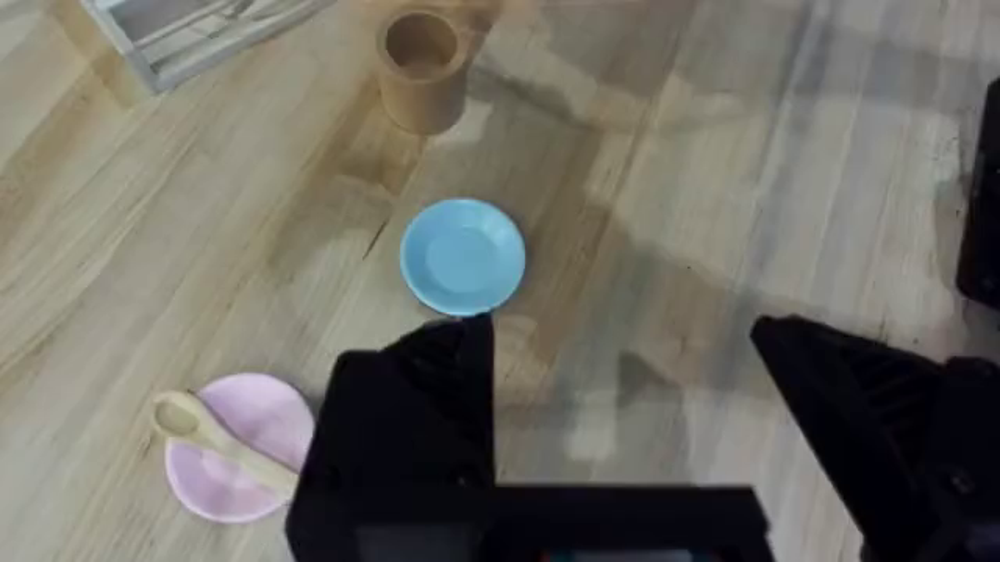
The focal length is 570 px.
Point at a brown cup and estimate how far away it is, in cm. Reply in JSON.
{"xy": [422, 41], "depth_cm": 37.5}
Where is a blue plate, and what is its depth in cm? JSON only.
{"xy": [463, 242], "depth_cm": 37.2}
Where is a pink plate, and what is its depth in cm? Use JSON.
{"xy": [258, 406], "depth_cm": 32.2}
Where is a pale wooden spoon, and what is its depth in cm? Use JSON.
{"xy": [185, 422], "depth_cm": 30.8}
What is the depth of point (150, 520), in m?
0.306
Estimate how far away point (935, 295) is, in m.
0.401
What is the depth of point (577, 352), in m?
0.361
